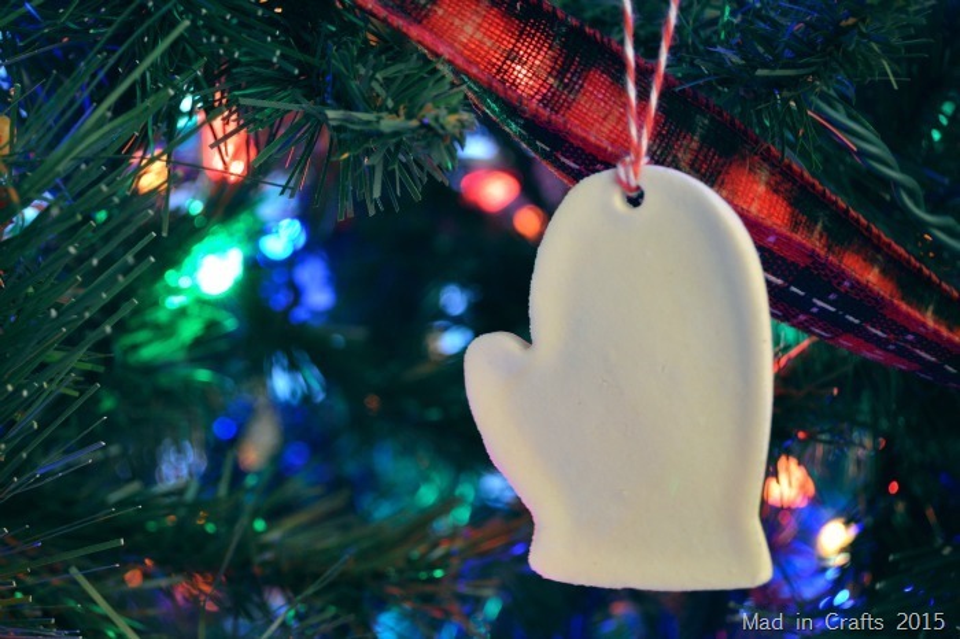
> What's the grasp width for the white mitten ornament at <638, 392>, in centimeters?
roughly 5.4 cm
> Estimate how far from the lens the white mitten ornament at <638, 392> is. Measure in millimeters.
About 252 mm.
